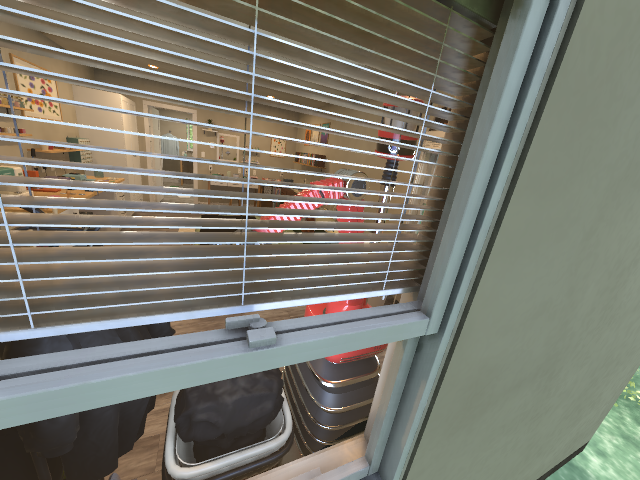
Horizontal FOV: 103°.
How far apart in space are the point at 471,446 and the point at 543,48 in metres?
1.01

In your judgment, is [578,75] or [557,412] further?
[557,412]

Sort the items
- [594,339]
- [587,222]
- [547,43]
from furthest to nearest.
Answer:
[594,339], [587,222], [547,43]

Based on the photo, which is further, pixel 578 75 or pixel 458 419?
pixel 458 419

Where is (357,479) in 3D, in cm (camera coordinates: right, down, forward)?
(10.1, 64.8, 68.1)

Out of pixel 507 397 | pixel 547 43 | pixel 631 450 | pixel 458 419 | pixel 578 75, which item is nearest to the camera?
pixel 547 43

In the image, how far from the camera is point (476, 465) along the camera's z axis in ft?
2.83

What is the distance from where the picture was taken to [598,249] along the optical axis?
65.5 centimetres

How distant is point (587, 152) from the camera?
0.48 metres

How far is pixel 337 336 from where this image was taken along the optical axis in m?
0.41

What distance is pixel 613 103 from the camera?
18.10 inches

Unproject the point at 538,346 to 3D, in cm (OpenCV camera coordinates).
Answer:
(62.3, 30.4, 71.8)

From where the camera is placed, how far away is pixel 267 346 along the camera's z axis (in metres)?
0.37

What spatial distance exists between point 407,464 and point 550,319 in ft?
1.79

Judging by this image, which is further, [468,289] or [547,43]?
[468,289]

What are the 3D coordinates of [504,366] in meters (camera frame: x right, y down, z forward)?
(0.491, 0.336, 0.670)

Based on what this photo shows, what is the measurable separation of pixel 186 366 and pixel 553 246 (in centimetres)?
73.6

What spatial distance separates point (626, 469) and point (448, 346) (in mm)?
6124

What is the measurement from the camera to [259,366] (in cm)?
36.9

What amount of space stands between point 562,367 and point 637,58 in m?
0.92

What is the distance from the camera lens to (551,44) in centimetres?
36.5

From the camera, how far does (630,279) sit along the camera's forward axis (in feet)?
2.77

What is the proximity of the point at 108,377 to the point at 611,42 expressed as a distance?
85.7 cm
